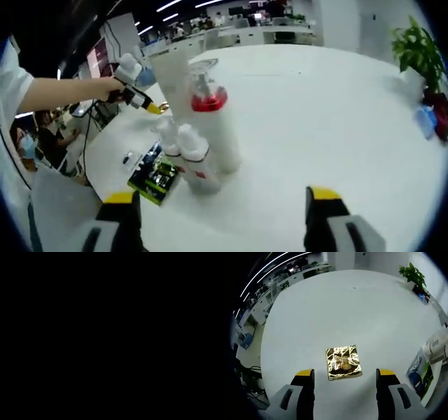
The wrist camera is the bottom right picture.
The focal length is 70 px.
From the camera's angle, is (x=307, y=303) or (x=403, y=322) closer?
(x=403, y=322)

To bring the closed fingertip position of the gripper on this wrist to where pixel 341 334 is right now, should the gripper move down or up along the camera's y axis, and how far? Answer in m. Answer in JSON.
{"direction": "up", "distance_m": 0.057}

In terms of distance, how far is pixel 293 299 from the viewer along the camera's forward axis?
272 millimetres

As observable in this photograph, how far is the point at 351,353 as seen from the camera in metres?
0.145

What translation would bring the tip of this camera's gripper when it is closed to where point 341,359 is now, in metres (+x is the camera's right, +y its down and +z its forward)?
(-0.001, -0.009, 0.015)

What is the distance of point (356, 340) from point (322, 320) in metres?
0.103

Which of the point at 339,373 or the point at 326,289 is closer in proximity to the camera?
the point at 339,373

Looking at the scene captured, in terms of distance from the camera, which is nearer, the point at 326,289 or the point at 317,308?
the point at 317,308

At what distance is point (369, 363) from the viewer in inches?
5.28

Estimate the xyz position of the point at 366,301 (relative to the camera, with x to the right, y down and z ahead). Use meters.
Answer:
(0.078, -0.126, 0.228)

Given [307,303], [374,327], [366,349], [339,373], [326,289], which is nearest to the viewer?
[339,373]

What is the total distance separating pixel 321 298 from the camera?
24.6 cm

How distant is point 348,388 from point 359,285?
41.6 centimetres

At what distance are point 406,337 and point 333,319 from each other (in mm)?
217

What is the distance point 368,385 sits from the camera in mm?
114

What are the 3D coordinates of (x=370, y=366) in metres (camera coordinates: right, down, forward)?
(0.054, 0.056, 0.131)

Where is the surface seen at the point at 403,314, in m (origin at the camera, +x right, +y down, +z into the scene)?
(0.230, -0.090, 0.205)

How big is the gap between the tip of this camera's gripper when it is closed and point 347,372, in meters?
0.018

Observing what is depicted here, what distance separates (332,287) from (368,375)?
0.364 meters

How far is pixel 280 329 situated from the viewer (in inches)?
7.24

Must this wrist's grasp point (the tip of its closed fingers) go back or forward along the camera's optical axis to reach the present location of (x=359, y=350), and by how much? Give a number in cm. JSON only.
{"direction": "forward", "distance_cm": 2.4}

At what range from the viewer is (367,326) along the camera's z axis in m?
0.177

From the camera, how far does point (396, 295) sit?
279 millimetres

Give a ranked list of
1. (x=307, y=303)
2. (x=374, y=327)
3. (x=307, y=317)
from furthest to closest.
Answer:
(x=307, y=303) > (x=307, y=317) > (x=374, y=327)

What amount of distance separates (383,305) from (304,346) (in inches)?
11.09

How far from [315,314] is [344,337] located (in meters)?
0.116

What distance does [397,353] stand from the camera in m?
0.140
